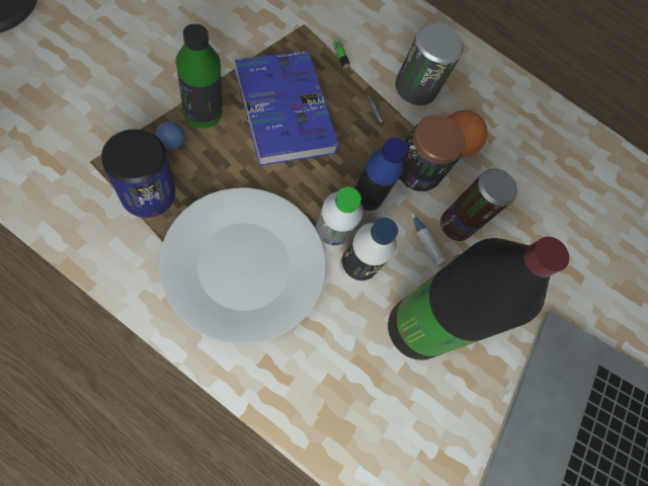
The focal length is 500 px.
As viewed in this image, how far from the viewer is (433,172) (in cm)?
70.1

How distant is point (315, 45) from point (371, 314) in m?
0.461

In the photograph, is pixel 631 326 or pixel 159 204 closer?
pixel 159 204

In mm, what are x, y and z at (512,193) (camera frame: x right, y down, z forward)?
(239, -62, 630)

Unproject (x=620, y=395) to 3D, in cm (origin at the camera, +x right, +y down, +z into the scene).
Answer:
(40.9, 21.1, 68.9)

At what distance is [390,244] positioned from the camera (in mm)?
592

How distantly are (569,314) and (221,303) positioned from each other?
1.658 ft

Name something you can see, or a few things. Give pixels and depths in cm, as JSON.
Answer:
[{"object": "can", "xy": [479, 204], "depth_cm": 64.0}, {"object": "bottle", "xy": [339, 218], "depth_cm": 62.4}, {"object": "marker", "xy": [428, 242], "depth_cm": 71.7}]

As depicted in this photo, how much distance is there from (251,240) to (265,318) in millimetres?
112

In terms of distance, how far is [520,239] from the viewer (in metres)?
0.765

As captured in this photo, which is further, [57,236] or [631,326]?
[631,326]

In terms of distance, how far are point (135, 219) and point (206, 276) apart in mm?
128

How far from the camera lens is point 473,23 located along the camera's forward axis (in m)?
1.836

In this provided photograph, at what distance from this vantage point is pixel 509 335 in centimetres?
70.6

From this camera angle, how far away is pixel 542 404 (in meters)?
0.666

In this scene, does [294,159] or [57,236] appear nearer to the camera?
[57,236]

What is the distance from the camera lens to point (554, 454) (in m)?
0.645

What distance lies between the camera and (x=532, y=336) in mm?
711
